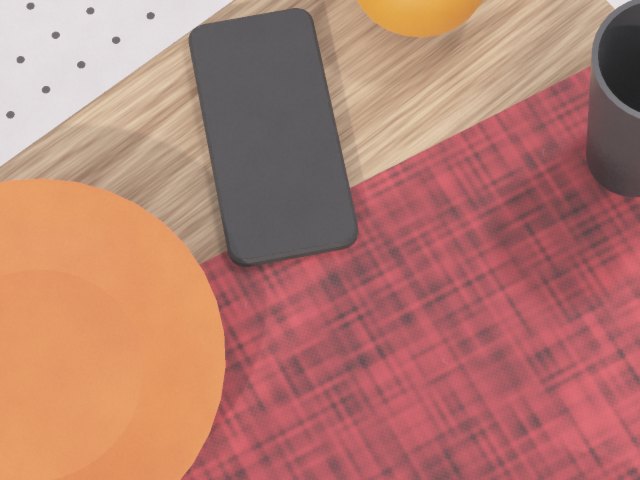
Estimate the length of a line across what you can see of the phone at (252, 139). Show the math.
True span ≈ 6.9 cm
Edges: (208, 148), (335, 125)
Span in the image = √((335 − 208)² + (148 − 125)²) = 129 px
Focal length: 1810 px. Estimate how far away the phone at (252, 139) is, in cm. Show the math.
Distance = focal length × true span / span in the image = 1810 × 6.9 / 129 = 96.8 cm
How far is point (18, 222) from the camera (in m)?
0.941
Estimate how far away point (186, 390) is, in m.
0.904
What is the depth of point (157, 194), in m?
0.963
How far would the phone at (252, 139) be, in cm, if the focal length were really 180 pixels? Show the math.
Distance = focal length × true span / span in the image = 180 × 6.9 / 129 = 9.6 cm
